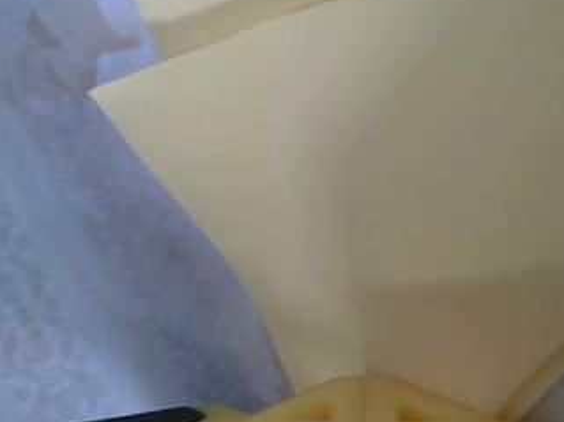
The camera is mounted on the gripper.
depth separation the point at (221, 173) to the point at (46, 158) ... 6.5 centimetres
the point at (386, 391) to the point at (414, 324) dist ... 0.9 centimetres
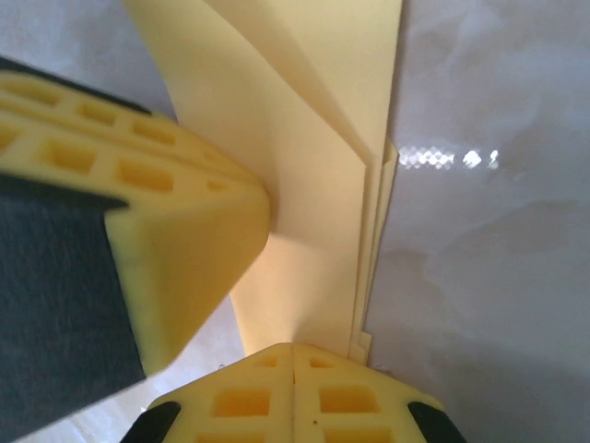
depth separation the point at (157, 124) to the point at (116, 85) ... 3.2 centimetres
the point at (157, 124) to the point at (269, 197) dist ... 2.9 centimetres
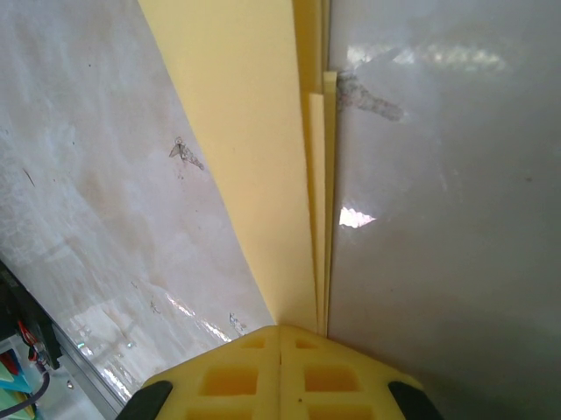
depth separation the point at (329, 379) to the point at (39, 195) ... 13.1 centimetres
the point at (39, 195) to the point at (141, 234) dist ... 11.7 centimetres
